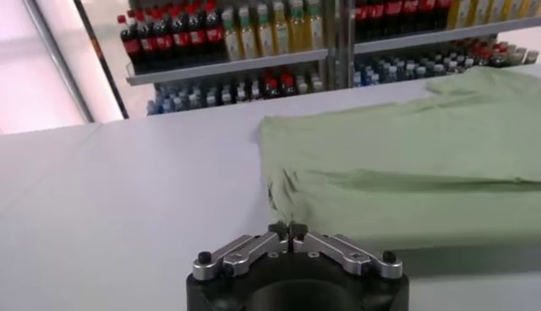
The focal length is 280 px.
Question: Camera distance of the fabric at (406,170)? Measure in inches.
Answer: ~13.1 in

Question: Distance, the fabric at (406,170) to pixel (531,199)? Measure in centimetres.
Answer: ~11.9 cm

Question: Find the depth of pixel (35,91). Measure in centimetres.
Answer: ~182.8 cm

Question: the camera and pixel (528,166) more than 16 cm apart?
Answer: yes

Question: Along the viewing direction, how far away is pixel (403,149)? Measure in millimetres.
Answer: ~372 mm

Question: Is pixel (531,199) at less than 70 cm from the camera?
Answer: yes

